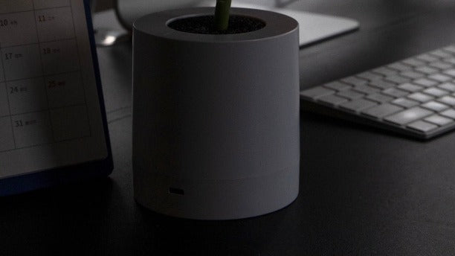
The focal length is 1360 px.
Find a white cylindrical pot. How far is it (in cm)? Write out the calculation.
Location: (215, 117)
Endpoints: (210, 8), (215, 218)
Size in pixels = √((215 - 210)² + (218 - 8)²) = 210 px
Real size ≈ 12.2 cm
Depth = focal length · real size / size in pixels = 1360 · 12.2 / 210 = 79.0 cm
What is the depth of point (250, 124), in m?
0.792
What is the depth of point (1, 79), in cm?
82.7
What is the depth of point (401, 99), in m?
0.995
